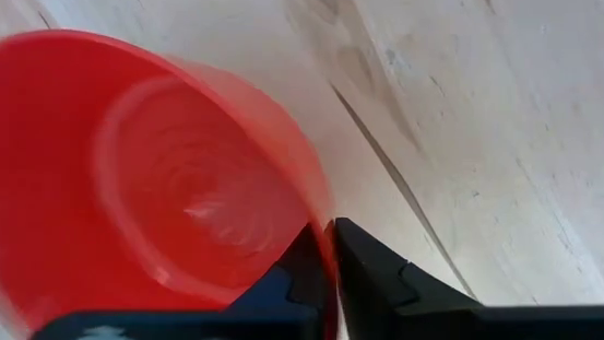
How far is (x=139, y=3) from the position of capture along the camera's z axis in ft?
0.48

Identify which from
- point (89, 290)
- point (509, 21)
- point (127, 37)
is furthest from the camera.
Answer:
point (127, 37)

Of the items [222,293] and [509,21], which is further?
[222,293]

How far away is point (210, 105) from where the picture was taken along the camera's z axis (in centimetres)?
12.9

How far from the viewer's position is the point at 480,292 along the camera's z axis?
139 millimetres

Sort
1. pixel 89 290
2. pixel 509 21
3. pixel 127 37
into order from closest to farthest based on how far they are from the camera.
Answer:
pixel 509 21 < pixel 89 290 < pixel 127 37

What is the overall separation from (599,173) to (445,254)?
0.187ft

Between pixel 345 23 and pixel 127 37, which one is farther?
pixel 127 37

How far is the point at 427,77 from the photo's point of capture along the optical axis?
0.398ft

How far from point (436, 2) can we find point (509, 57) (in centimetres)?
2.9

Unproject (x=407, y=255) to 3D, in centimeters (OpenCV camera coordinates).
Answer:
(4.3, 3.5, 14.3)

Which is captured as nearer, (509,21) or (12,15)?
(509,21)

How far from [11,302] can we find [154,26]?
11.2cm

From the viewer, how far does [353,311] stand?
0.279 feet

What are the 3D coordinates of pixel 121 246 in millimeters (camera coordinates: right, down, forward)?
(-72, 31, 142)

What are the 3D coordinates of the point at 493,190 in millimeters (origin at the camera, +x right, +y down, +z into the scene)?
(68, 7, 126)

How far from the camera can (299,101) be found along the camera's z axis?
138mm

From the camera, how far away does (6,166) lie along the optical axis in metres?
0.11

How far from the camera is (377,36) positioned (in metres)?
0.12

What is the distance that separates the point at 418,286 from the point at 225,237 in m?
0.09

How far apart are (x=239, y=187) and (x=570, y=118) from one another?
4.52 inches

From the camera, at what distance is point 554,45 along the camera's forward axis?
108 millimetres

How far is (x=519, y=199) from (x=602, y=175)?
25 mm
